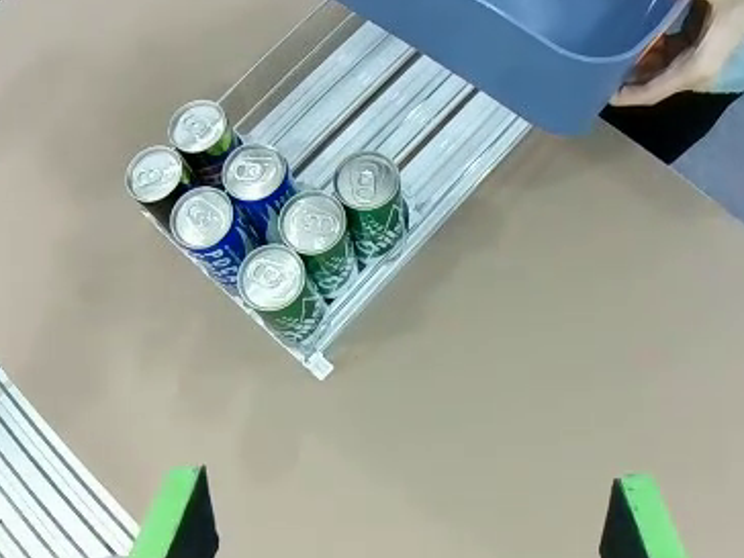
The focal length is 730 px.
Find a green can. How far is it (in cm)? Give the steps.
Location: (279, 291)
Edges: (260, 314), (305, 270)
Size in pixels = √((305 − 260)² + (314 − 270)²) = 63 px
Real size ≈ 4.7 cm
Depth = focal length × real size / size in pixels = 730 × 4.7 / 63 = 54.5 cm
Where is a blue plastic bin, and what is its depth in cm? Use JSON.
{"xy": [565, 21], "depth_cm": 50.7}
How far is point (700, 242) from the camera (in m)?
0.670
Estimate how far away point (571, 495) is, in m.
0.610
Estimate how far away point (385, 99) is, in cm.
73.4
